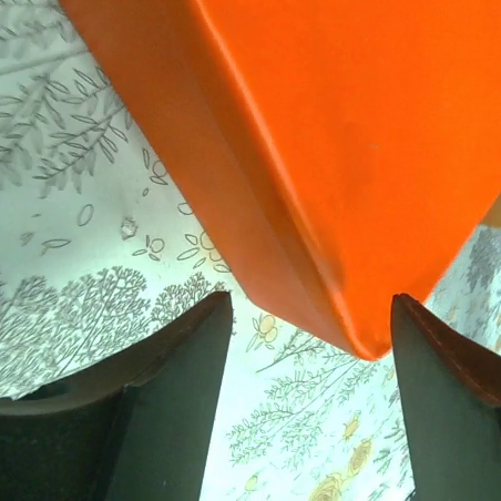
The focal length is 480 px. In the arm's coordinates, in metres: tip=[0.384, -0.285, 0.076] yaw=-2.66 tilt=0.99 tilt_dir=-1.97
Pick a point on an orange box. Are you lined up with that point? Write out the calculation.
Orange box: at (340, 129)
Spot straight below the gripper: (190, 254)
Gap right in the image: about 0.010 m
Gap up in the image: about 0.052 m
Image right, in the arm's axes = (cos(yaw), sin(yaw)) = (cos(-2.66), sin(-2.66)) = (-0.886, -0.463)
Image up, in the arm's axes = (-sin(yaw), cos(yaw)) = (0.463, -0.886)
Move = gap right * image right + gap up * image up = 0.010 * (-0.886, -0.463) + 0.052 * (0.463, -0.886) = (0.015, -0.051) m
Target = tip + move = (0.384, -0.285) + (0.015, -0.051) = (0.399, -0.336) m
Length of the move = sqrt(0.015^2 + (-0.051)^2) = 0.053 m
Lined up (within 0.02 m)? 0.053 >= 0.02, so no
